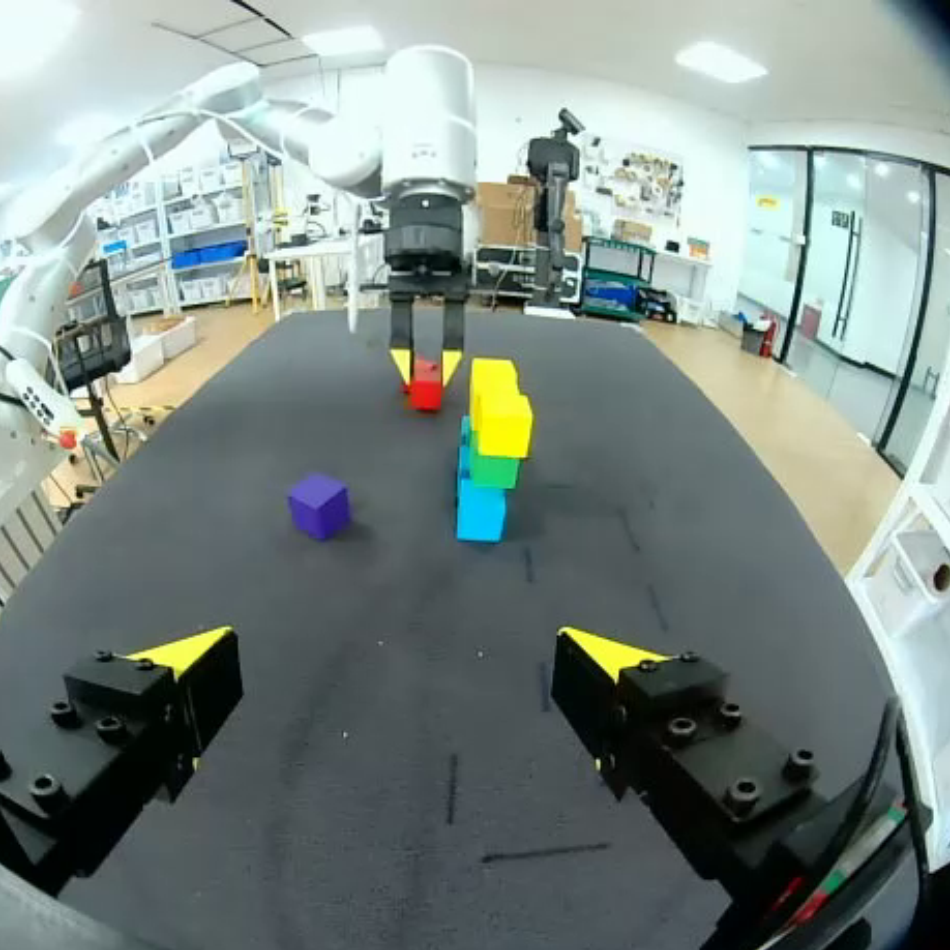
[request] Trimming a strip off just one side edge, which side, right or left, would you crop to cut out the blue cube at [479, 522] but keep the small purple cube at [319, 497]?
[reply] right
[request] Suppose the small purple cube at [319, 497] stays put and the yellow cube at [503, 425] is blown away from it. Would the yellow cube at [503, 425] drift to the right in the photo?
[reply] yes
